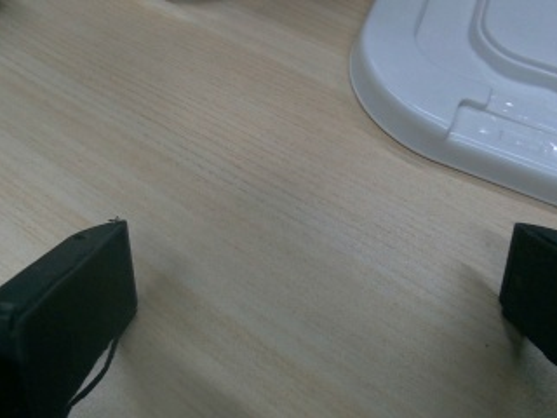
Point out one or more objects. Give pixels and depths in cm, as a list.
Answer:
- lid [524,105]: 11.3 cm

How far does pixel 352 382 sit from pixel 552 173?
0.078 m

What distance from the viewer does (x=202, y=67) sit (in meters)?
0.134

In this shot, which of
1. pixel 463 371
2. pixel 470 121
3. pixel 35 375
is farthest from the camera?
pixel 470 121

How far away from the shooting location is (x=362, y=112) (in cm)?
12.3

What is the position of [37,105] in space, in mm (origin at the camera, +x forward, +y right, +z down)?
(127, -81, -35)

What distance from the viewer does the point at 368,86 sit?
0.388ft

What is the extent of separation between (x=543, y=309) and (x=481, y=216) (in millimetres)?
38

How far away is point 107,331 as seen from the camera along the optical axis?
0.072 m

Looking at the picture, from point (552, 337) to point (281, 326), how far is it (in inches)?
2.23

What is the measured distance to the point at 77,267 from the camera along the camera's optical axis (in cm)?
6.3

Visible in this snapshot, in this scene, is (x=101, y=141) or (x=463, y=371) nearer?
(x=463, y=371)

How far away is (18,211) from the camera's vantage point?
0.109 metres

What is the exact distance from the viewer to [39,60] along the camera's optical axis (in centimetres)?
13.7

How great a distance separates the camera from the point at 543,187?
10.4 centimetres

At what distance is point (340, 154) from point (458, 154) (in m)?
0.034

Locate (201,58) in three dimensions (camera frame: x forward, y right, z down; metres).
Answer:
(0.136, -0.028, -0.054)
